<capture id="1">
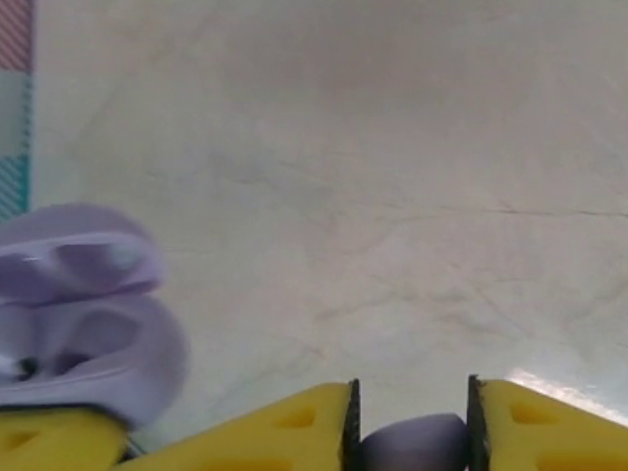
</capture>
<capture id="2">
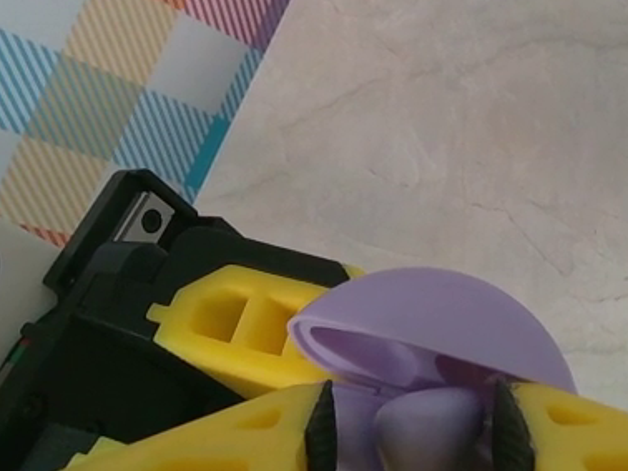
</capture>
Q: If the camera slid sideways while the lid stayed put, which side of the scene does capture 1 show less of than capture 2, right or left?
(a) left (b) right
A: a
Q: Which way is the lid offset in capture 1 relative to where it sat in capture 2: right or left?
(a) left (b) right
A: a
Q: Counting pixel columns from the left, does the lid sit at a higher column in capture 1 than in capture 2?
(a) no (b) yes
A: a
